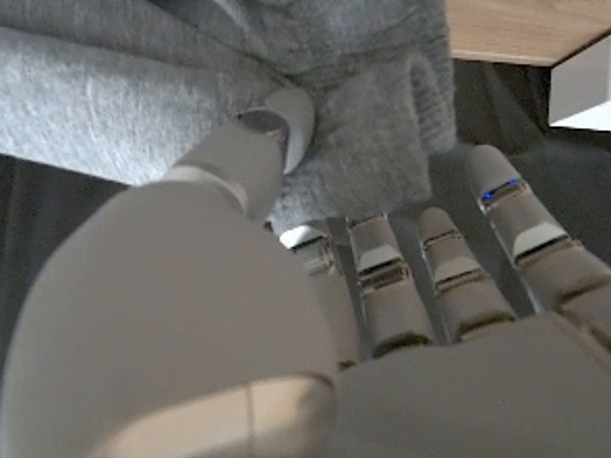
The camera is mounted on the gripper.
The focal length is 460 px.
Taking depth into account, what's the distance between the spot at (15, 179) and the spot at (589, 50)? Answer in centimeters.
~45.0 centimeters

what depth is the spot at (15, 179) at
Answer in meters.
About 0.359 meters.

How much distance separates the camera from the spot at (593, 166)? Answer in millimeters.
The depth is 407 millimeters.

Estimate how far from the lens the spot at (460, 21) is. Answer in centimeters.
I'd estimate 34.0 centimeters.

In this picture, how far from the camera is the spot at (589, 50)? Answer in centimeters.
35.7 centimeters from the camera.

